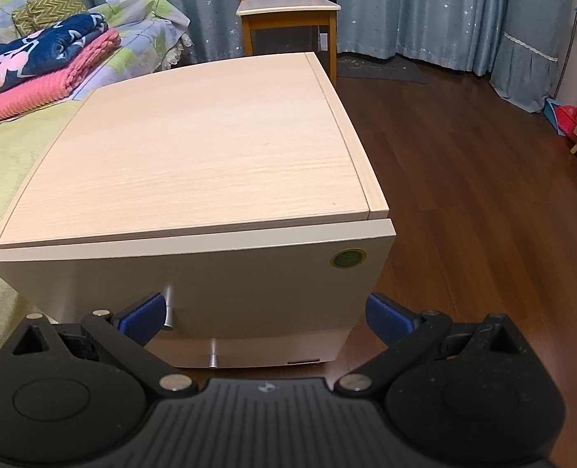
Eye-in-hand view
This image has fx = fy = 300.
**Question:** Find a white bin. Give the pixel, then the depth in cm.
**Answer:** not in frame

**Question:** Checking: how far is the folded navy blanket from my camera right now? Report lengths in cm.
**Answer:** roughly 49.3 centimetres

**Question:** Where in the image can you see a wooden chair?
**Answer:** x=286, y=10

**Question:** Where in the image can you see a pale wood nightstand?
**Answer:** x=199, y=158

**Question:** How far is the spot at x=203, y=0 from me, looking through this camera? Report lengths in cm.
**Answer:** roughly 112.5 centimetres

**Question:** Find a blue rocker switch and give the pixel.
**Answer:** not in the image

